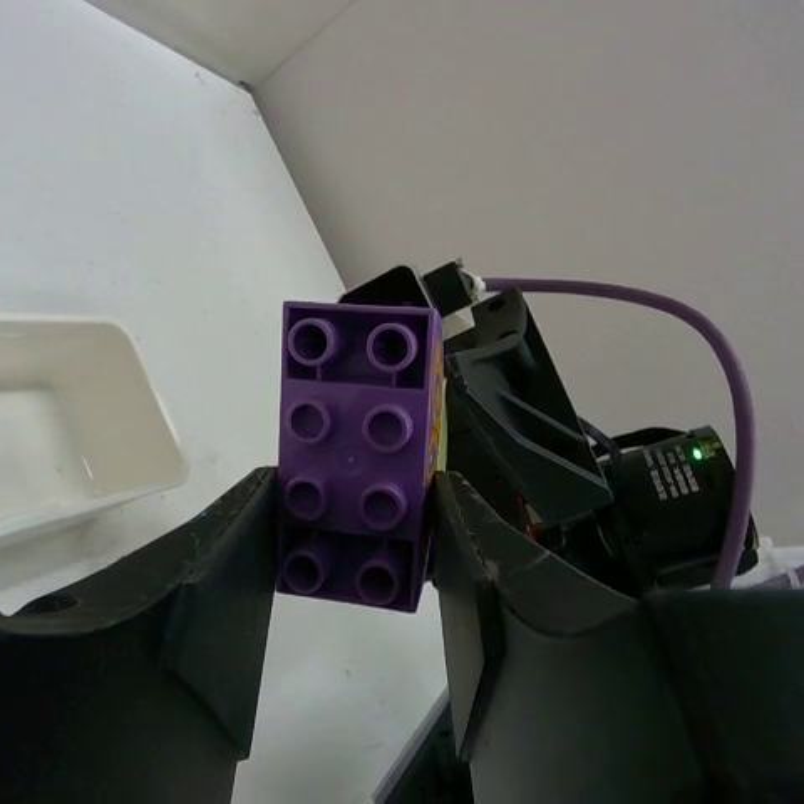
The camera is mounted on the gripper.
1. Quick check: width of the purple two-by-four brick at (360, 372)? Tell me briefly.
Something like 3.2 cm.
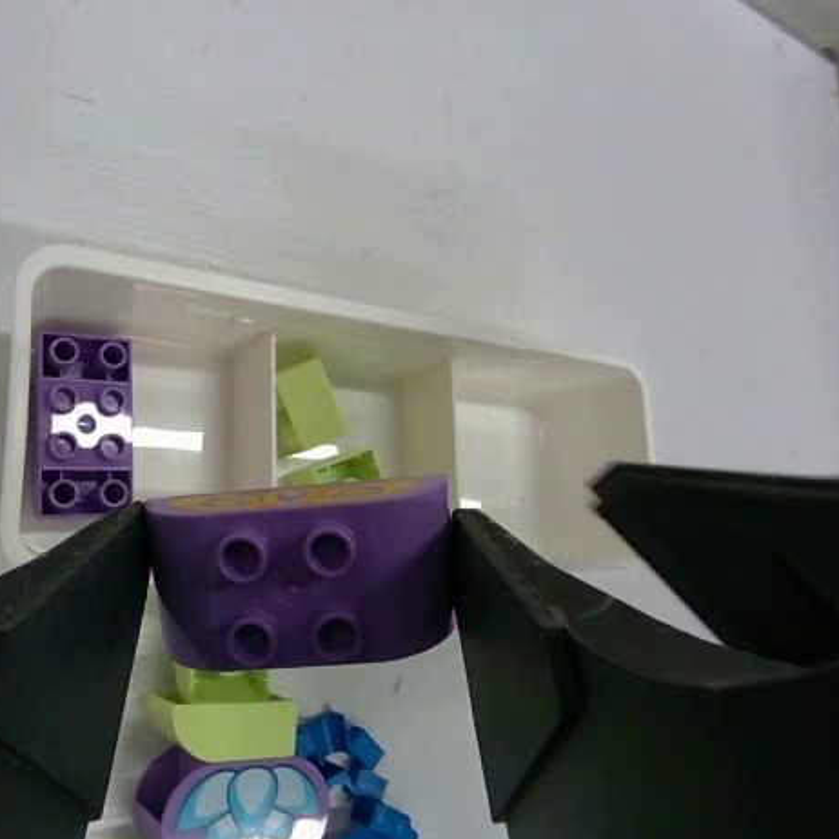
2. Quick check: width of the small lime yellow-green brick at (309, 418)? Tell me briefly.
Something like 2.3 cm.
